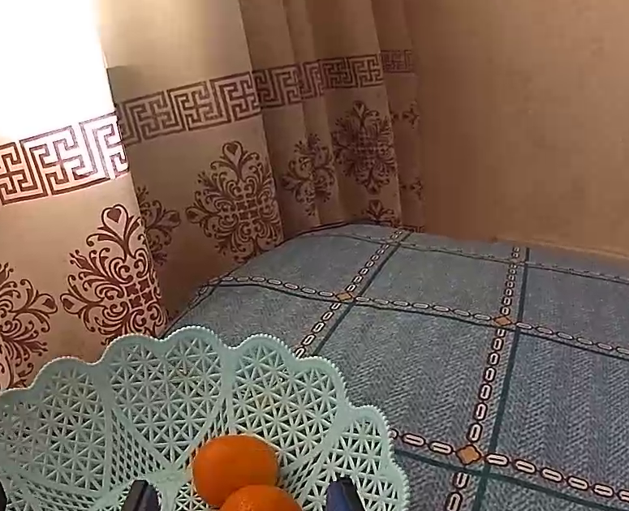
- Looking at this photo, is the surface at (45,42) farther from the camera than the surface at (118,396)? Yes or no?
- yes
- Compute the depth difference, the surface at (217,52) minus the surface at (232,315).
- 9.6 cm
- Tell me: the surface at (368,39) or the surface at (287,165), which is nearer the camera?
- the surface at (287,165)
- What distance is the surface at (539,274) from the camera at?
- 42.1 cm
